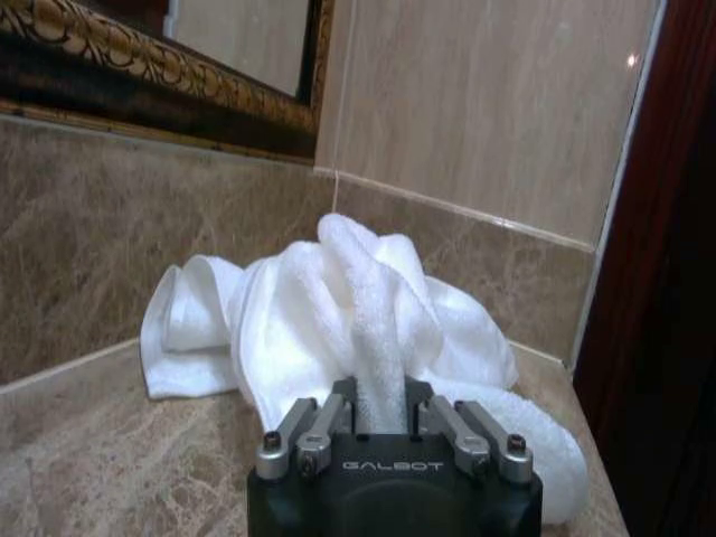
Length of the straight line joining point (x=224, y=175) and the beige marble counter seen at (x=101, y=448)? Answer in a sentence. The beige marble counter seen at (x=101, y=448) lies at a distance from point (x=224, y=175) of about 21.2 centimeters.
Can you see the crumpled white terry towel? Yes
